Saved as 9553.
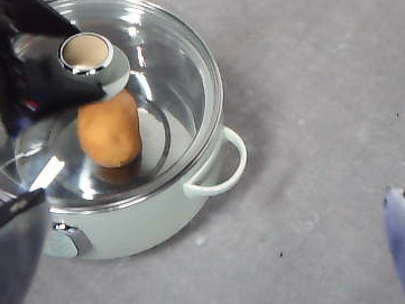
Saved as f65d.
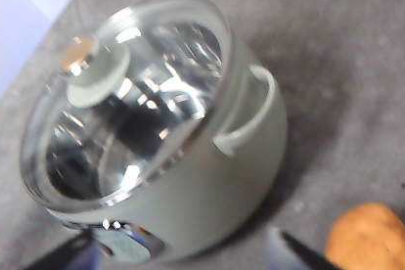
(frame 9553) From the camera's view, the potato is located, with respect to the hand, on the left.
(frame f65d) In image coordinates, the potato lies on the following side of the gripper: right.
